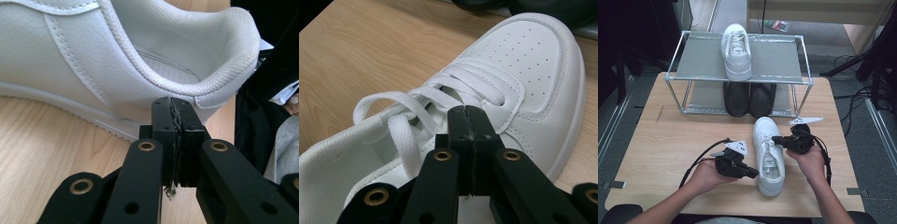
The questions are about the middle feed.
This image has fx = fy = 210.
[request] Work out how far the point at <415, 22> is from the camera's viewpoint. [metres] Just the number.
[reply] 0.30
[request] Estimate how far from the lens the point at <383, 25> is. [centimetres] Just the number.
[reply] 33
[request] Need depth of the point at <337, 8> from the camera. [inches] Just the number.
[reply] 17
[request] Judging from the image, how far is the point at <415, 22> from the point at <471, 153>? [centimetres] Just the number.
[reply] 28
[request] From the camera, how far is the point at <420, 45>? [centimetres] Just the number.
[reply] 27
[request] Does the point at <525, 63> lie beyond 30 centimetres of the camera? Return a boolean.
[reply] False
